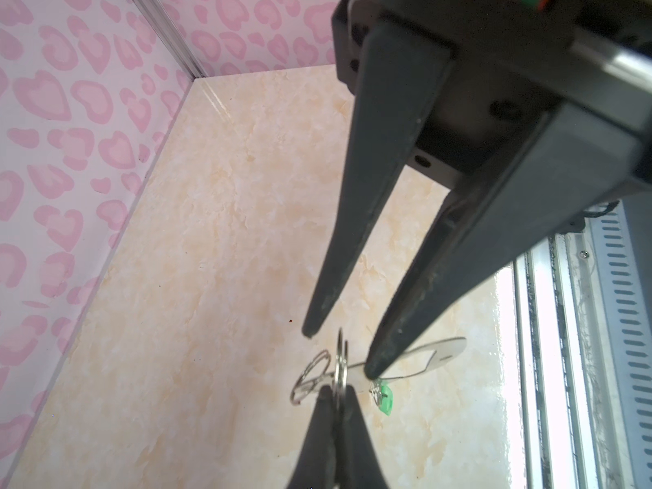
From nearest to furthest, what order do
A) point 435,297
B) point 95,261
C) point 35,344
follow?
point 435,297 < point 35,344 < point 95,261

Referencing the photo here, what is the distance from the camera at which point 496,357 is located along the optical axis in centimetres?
32.9

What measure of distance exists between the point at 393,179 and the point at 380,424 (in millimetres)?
350

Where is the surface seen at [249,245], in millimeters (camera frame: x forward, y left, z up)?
(482, 133, -2)

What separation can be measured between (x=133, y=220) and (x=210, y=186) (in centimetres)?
17.7

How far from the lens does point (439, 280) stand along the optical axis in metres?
0.070

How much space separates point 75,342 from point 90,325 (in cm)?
3.4

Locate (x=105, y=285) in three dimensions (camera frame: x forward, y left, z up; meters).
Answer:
(0.534, 0.418, -0.073)

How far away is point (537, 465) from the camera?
285 mm

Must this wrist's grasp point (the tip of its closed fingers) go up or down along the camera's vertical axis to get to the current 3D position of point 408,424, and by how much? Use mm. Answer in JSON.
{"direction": "down", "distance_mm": 152}

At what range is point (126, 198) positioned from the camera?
2.005ft

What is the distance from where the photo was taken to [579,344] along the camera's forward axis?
12.26 inches

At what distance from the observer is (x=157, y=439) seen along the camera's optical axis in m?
0.400

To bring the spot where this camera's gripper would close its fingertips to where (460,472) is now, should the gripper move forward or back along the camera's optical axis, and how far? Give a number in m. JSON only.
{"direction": "forward", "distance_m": 0.204}

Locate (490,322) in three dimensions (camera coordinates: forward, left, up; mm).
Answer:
(345, -212, -94)

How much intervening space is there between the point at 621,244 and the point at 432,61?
45.1 centimetres

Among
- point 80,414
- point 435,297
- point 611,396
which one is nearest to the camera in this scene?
point 435,297

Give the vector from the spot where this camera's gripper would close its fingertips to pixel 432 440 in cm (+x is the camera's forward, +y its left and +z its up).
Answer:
(22.2, -12.2, -16.3)

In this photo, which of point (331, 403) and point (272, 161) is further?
point (272, 161)

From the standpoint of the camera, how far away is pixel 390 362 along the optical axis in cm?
8.1

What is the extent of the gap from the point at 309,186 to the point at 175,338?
0.325 meters

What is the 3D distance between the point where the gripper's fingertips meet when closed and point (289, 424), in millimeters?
321

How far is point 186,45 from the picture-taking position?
2.279ft

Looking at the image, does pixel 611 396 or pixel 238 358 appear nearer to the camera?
pixel 611 396

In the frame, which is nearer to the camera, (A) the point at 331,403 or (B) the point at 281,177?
(A) the point at 331,403

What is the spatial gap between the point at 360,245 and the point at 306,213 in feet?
1.334

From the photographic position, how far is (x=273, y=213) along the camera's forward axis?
496mm
